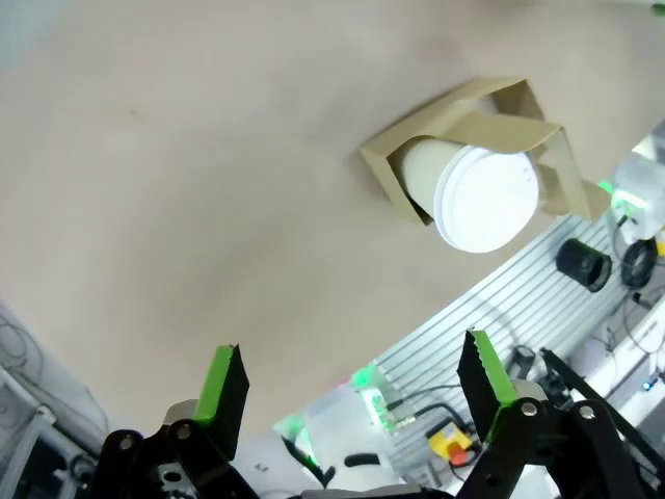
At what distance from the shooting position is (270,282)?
1.451ft

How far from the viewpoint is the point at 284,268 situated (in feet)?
1.441

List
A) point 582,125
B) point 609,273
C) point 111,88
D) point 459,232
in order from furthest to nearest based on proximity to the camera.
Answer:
point 609,273 → point 582,125 → point 111,88 → point 459,232

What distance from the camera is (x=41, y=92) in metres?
0.308

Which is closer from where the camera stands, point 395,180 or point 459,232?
point 459,232

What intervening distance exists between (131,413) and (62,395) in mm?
1407

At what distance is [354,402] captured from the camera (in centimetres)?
66.0

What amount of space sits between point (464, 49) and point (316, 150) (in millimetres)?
219

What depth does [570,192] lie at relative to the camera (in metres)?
0.239

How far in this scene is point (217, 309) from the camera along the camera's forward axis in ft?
1.448

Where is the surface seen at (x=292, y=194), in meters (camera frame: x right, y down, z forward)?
(-0.044, -0.066, 0.411)

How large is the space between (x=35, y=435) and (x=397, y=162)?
6.304ft

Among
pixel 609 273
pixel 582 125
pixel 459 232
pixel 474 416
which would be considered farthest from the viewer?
pixel 609 273

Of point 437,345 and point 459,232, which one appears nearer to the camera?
point 459,232

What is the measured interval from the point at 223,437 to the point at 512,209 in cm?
25.6

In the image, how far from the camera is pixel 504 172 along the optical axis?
0.253 metres

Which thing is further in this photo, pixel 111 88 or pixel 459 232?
pixel 111 88

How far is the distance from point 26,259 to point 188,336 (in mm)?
243

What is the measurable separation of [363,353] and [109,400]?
0.381 meters

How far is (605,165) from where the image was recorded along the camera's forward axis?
1.571 feet

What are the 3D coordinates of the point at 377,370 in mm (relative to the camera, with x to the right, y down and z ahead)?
(87, 222, 698)

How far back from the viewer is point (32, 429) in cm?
121.3

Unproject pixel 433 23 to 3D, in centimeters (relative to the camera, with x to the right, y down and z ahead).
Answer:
(11.7, -26.7, 36.7)
